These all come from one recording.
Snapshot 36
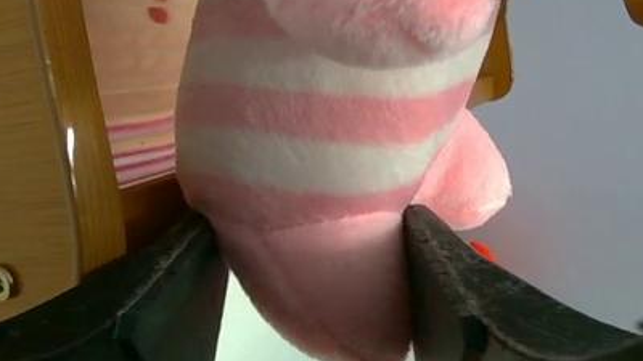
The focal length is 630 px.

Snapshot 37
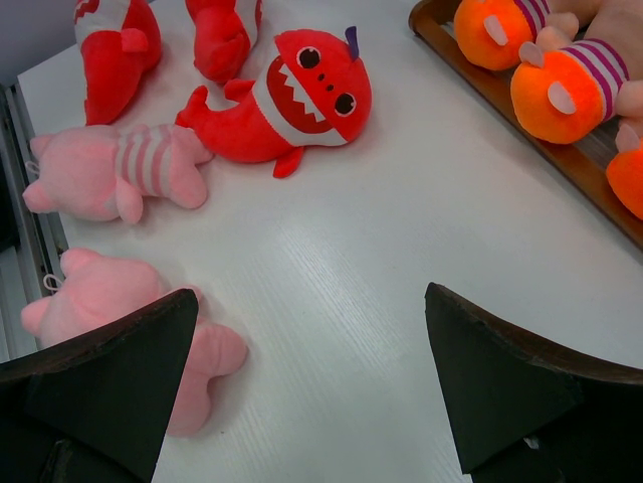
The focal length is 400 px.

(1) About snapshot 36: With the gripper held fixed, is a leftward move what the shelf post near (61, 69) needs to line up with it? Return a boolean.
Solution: false
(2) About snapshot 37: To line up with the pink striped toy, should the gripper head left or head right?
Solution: left
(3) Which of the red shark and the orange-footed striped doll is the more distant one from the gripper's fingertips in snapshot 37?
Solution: the orange-footed striped doll
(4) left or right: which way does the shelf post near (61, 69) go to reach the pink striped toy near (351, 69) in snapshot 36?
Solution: right
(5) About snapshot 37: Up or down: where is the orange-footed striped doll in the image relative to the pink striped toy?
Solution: up
